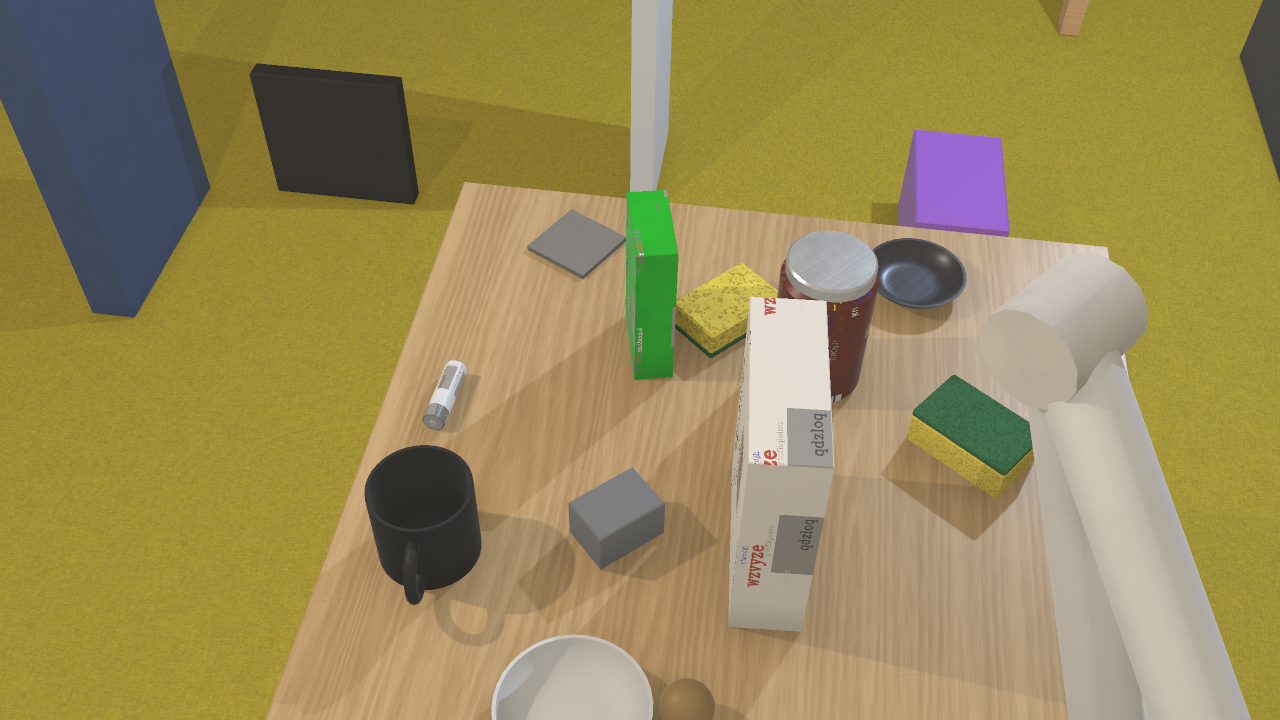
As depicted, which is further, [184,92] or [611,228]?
[184,92]

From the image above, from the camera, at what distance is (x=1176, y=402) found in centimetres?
240.5

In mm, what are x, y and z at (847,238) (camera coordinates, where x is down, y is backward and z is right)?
(-109, -1129, 185)

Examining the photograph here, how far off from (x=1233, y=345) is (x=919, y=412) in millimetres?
1659

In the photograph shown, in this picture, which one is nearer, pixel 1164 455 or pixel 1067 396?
pixel 1067 396

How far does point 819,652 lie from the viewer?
3.327 ft

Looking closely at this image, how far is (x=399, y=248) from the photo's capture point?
2.671 metres

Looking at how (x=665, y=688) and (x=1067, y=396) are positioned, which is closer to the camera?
(x=1067, y=396)

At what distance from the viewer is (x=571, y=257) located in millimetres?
1319

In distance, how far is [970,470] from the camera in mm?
1122

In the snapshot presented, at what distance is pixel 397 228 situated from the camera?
2.714 metres

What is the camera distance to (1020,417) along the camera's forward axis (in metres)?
1.133

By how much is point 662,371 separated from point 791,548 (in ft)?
1.010

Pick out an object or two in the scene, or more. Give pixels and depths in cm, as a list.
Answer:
- mug (423, 502): 109.8 cm
- sponge (973, 435): 111.8 cm

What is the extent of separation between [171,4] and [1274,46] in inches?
107.95

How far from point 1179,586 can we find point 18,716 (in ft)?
6.129

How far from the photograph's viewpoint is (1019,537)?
3.584 feet

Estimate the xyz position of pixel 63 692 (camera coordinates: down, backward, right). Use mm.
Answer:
(517, -1967, -897)
